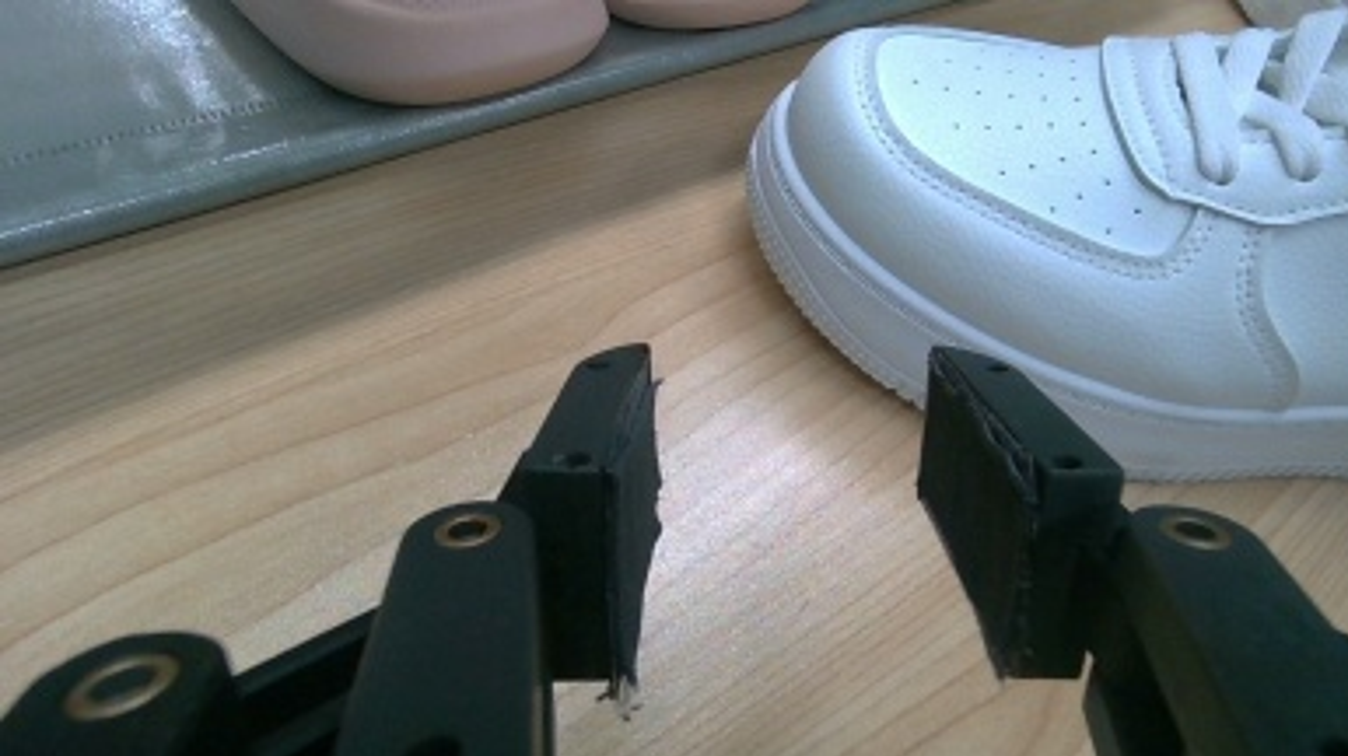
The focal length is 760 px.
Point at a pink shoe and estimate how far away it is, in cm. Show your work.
Pixel: (400, 50)
Edge pixels: (285, 52), (589, 52)
Size in the image = 589 - 285 = 304 px
True size ≈ 7.7 cm
Depth = focal length · true size / size in the image = 760 · 7.7 / 304 = 19.2 cm
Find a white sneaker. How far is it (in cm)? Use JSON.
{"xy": [1167, 218], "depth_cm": 16.4}
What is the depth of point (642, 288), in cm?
19.6
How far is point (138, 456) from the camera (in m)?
0.15
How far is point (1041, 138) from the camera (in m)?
0.17
